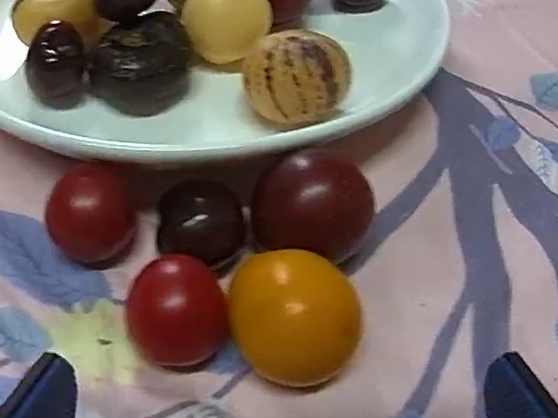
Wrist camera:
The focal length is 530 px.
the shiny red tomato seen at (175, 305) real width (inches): 1.2
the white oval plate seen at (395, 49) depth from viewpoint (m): 0.251
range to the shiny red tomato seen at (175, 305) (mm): 143
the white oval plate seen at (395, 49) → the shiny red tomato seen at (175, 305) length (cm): 17.4
